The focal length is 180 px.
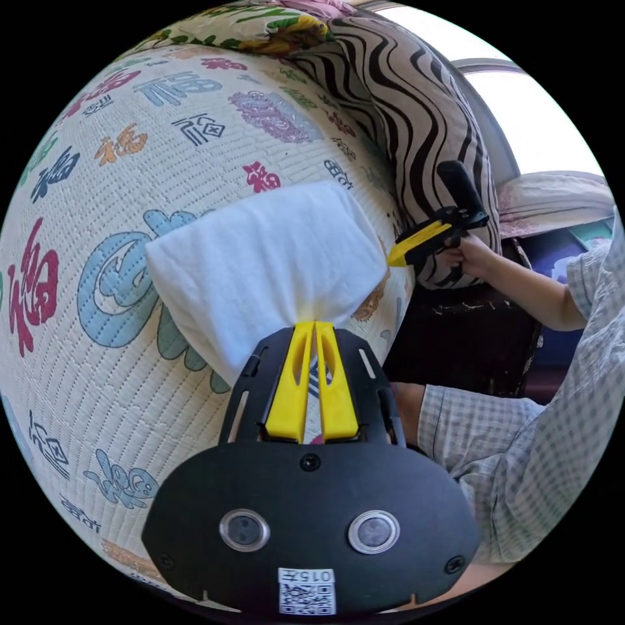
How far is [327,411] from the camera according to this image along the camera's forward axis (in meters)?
0.067

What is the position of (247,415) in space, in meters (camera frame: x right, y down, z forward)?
(-0.027, 0.039, 0.064)

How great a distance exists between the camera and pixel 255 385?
3.02 inches

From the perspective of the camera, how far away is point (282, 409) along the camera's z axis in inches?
2.67

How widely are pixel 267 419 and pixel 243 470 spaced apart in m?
0.024

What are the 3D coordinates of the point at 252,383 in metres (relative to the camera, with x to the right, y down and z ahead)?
(-0.029, 0.030, 0.077)

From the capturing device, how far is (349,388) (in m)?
0.076

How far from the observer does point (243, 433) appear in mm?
58

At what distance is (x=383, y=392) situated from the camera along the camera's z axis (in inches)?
2.88

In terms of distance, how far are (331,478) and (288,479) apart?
0.49 inches

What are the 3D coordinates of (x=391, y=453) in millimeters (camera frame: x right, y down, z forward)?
(24, 43, 45)

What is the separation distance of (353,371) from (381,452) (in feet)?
0.136

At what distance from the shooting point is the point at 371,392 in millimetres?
73

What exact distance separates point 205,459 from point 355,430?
54 millimetres

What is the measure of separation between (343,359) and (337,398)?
2.4 centimetres

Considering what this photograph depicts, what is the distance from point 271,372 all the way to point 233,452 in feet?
0.138

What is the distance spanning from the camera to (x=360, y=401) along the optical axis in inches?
2.76

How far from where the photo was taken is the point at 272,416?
0.212 feet
